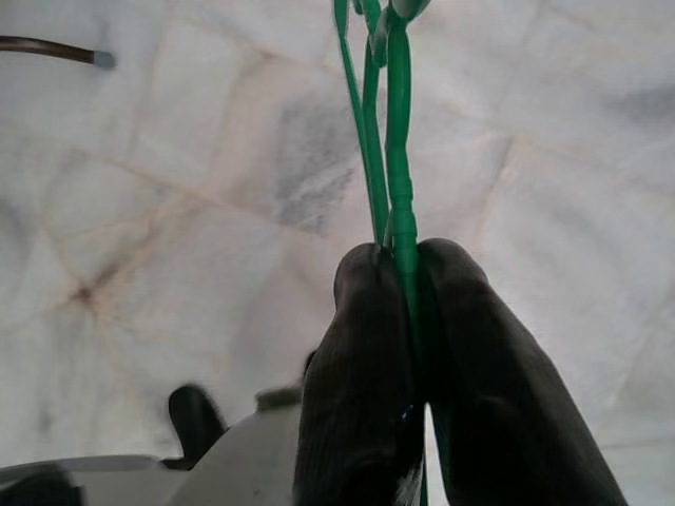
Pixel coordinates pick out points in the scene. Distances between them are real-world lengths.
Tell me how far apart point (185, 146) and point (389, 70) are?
0.657 metres

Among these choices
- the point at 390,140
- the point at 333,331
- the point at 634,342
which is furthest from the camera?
the point at 634,342

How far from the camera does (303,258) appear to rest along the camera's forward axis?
25.32 inches

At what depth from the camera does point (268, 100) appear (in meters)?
0.667

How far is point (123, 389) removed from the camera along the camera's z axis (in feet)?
2.177

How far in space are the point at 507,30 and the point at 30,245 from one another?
84.6cm

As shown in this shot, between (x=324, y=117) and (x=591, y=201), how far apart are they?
414 mm

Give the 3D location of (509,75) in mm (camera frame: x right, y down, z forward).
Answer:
(260, -259, 631)

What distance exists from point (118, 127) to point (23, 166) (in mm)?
209

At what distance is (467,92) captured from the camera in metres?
0.636

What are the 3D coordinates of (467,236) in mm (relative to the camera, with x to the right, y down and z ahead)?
(194, -17, 625)

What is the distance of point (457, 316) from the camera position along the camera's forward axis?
66 millimetres

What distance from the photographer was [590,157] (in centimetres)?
61.3

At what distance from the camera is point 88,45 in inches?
29.73

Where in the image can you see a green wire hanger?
[387, 136]

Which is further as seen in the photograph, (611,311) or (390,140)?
(611,311)

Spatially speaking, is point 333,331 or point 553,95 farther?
point 553,95

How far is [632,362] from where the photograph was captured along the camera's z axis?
602 mm
